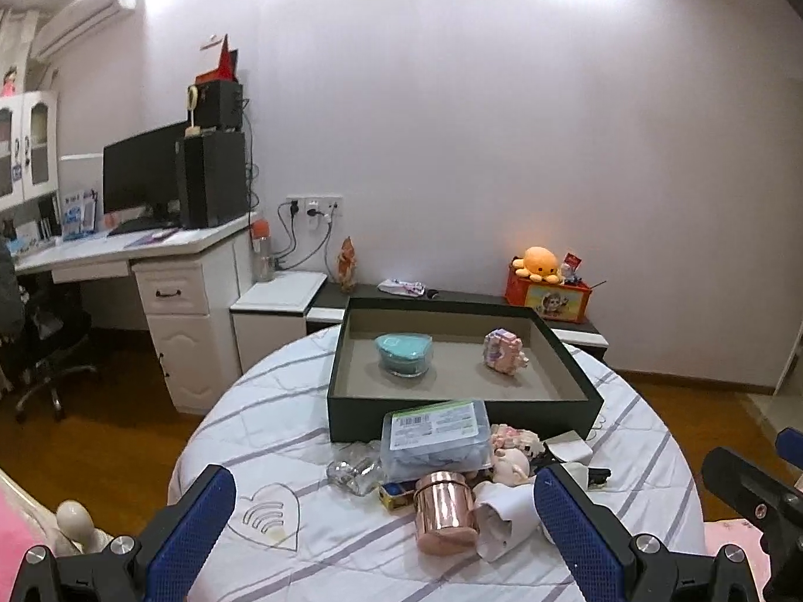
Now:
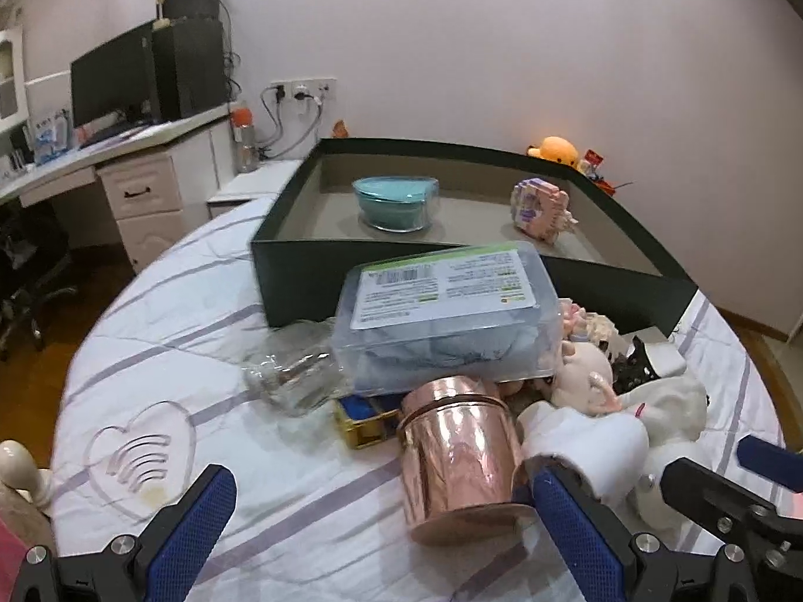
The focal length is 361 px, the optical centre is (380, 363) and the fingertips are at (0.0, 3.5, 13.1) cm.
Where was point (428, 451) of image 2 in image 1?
[427, 505]
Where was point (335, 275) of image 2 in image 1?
[376, 416]
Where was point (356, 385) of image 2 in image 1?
[391, 477]
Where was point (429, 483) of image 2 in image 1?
[426, 520]
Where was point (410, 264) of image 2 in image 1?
[418, 413]
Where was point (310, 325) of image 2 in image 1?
[362, 445]
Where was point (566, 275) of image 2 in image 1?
[506, 409]
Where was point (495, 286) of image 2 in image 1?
[460, 425]
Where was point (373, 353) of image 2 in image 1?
[401, 461]
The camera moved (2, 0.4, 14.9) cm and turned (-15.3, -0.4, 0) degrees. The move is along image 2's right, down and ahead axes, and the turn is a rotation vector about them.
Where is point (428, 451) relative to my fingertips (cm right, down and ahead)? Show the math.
Same point in image 1: (427, 505)
Lens distortion: too large to triangulate
Depth by eye: about 11.6 cm
Right of the camera = (x - centre x) * depth / focal length = (428 - 380) * 11.6 / 361 = 1.5 cm
Down from the camera = (y - centre y) * depth / focal length = (451 - 363) * 11.6 / 361 = 2.8 cm
Offset = (right, down, depth) - fingertips = (1.5, 2.8, 11.6) - (0.0, 3.5, 13.1) = (1.5, -0.7, -1.5) cm
Would closing now pinch that exact spot? yes
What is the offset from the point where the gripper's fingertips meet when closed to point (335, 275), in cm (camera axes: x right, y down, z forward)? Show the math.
Same point in image 1: (376, 416)
Lens distortion: small
Without the rotation = (376, 416) rotated by (15.3, 0.4, 0) degrees = (379, 319)
Shift in x = 379 - 335 = 44 px
Pixels from centre = 379 - 380 = -1 px
Depth = (focal length * move right - pixels from centre * move ahead) / shift = (361 * 2 - (-1) * 14.9) / 44 = (722 - (-14.9)) / 44 = 736.9 / 44 = 16.7 cm
Right of the camera = (x - centre x) * depth / focal length = (335 - 380) * 16.7 / 361 = -2.1 cm
Down from the camera = (y - centre y) * depth / focal length = (275 - 363) * 16.7 / 361 = -4.1 cm
Offset = (right, down, depth) - fingertips = (-2.1, -4.1, 16.7) - (0.0, 3.5, 13.1) = (-2.1, -7.6, 3.6) cm
Would closing now pinch that exact spot? no
